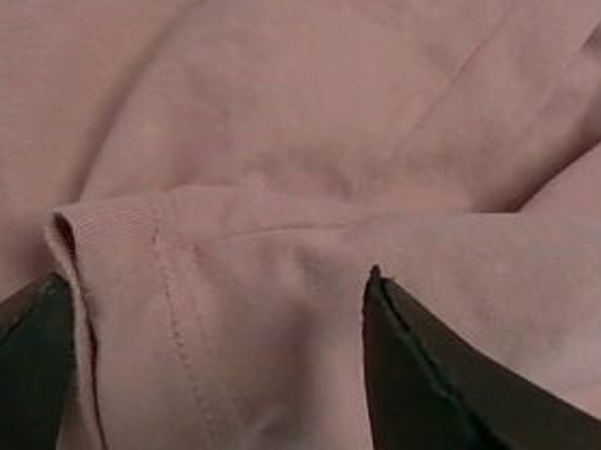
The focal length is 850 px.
(1) For this image, is pixel column 371, row 386 less than 0.3 m away from the camera?
Solution: yes
(2) Which of pixel column 72, row 134 and pixel column 500, row 410 is the camera farther from?
Solution: pixel column 72, row 134
(3) From pixel column 225, row 175, how far is pixel column 371, row 386?
Solution: 0.056 m
(4) Which of the two, pixel column 498, row 410 or pixel column 102, row 308, is further from the camera?
Solution: pixel column 102, row 308
(5) Tell me the distance from the viewpoint to pixel column 317, row 283.
Solution: 0.168 m
(6) What's the 3D distance pixel column 498, row 410 to pixel column 317, row 283?
Solution: 0.081 m
